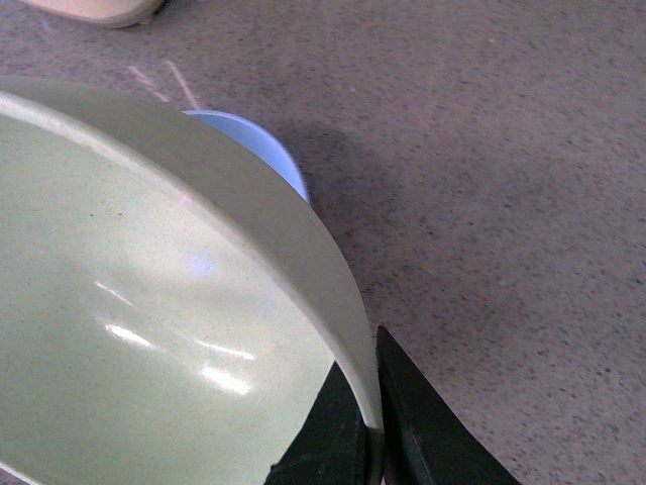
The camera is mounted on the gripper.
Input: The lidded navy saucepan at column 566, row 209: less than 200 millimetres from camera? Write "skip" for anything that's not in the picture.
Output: skip
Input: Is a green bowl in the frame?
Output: Yes.
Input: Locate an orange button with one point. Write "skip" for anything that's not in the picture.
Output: skip
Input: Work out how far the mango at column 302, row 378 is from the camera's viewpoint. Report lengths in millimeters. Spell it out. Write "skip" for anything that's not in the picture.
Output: skip
